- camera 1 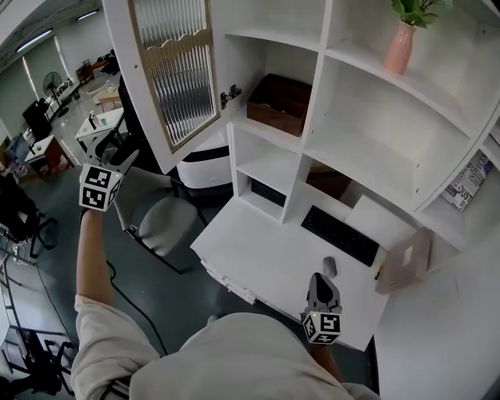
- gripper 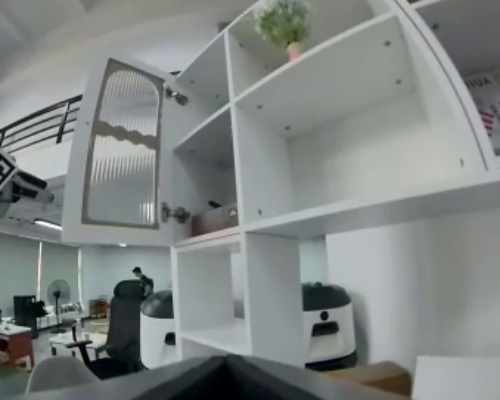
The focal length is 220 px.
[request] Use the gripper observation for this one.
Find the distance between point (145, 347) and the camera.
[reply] It's 0.946 m away.
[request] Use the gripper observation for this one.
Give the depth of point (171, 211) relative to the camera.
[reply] Close to 0.638 m.
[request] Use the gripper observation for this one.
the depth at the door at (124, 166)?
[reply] The camera is 0.566 m from the door at (124, 166).
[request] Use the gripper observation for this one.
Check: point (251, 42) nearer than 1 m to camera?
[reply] yes
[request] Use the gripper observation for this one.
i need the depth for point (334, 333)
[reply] About 1.049 m.
